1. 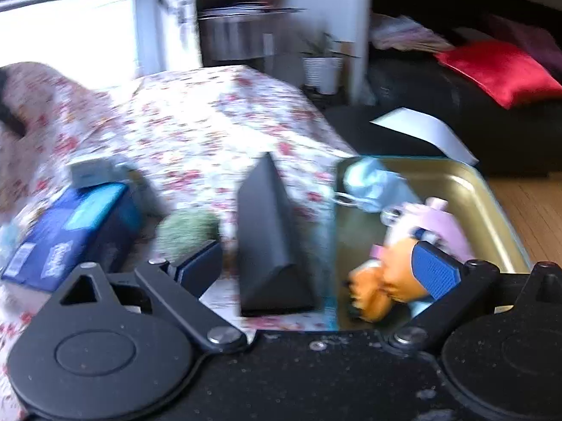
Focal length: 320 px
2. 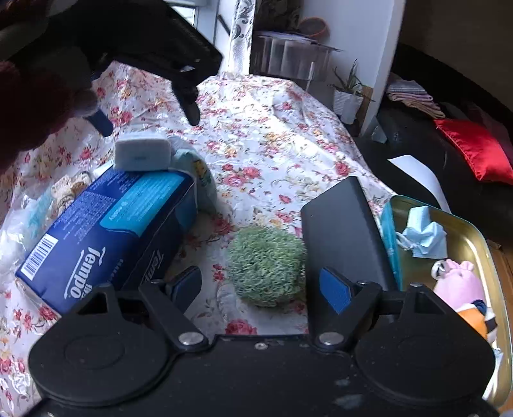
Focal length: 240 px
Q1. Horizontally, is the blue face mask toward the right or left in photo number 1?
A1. Right

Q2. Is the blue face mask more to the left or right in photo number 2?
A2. Right

